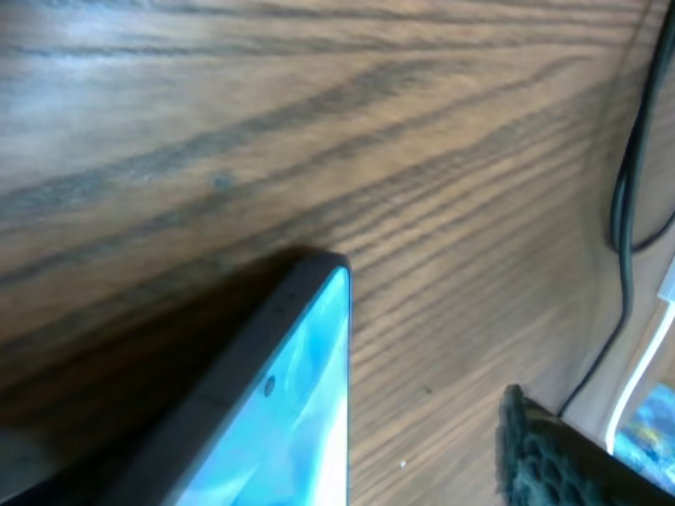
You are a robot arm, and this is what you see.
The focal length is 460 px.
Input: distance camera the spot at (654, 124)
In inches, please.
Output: It's 8.3 inches away.
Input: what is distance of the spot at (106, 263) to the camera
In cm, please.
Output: Estimated at 7.4 centimetres.
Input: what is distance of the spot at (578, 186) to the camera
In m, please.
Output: 0.182 metres from the camera.
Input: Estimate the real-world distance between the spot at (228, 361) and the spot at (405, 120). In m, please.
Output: Looks like 0.064 metres.
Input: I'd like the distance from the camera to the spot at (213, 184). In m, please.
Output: That's 0.080 metres.
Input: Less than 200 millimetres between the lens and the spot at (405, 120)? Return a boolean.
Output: true
